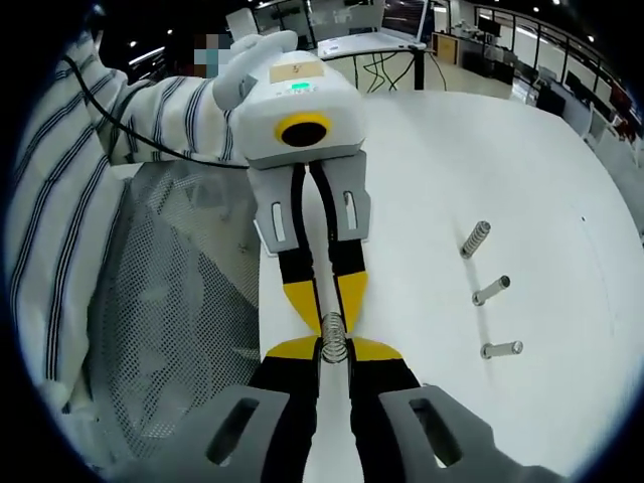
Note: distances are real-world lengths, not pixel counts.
point-to-point distance the spot at (288, 336)–the spot at (333, 161):
17.4cm.
closest to lens, the spot at (367, 187) or the spot at (231, 366):
The spot at (231, 366).
camera-to-spot at (165, 181) distance:
20.3cm.
depth to the spot at (497, 346):
13.7cm.
the spot at (288, 336) camera distance:
20.7cm.
camera depth of the spot at (333, 161):
13.9cm.
depth at the spot at (300, 340):
10.3cm.
